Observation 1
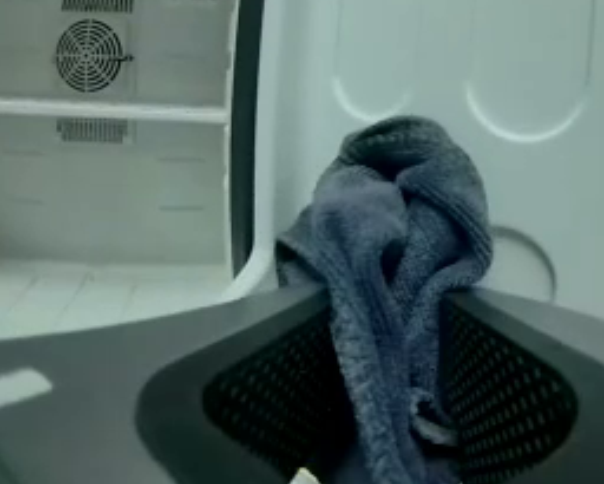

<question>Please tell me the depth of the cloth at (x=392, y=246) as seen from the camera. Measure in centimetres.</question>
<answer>9.9</answer>
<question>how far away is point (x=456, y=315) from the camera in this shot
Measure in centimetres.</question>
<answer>9.5</answer>
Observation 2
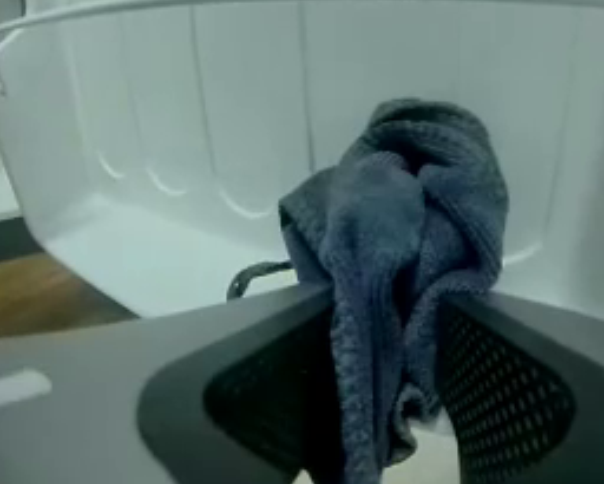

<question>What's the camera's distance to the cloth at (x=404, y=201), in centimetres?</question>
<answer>9.9</answer>
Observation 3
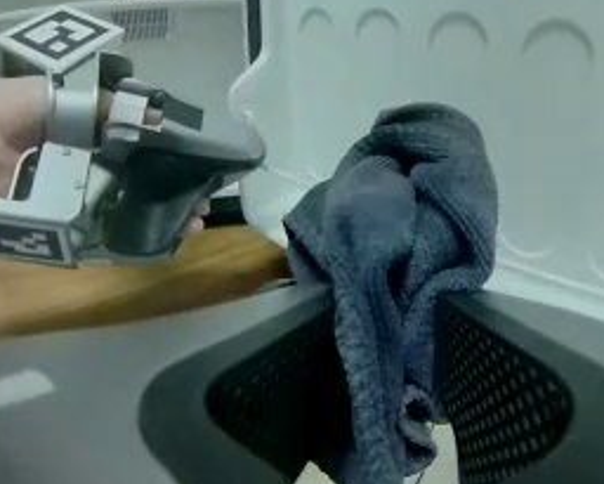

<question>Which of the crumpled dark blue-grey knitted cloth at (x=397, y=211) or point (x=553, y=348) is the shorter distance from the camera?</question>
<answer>point (x=553, y=348)</answer>
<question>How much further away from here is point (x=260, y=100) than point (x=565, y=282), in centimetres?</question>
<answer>8.5</answer>
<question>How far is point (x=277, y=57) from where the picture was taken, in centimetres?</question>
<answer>27.0</answer>
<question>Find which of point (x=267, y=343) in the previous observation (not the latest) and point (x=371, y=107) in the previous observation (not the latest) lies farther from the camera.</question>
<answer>point (x=371, y=107) in the previous observation (not the latest)</answer>
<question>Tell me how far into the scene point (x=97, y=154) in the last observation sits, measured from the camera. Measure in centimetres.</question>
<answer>21.4</answer>
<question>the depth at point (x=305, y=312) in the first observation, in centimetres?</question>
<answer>9.7</answer>
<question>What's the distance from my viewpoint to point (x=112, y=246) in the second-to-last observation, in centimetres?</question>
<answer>23.0</answer>
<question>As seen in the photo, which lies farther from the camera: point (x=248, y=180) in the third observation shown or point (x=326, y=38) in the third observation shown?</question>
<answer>point (x=248, y=180) in the third observation shown</answer>
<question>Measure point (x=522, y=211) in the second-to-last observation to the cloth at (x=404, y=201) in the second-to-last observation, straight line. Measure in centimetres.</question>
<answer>5.0</answer>
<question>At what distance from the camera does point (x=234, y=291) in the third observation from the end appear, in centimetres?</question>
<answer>17.0</answer>
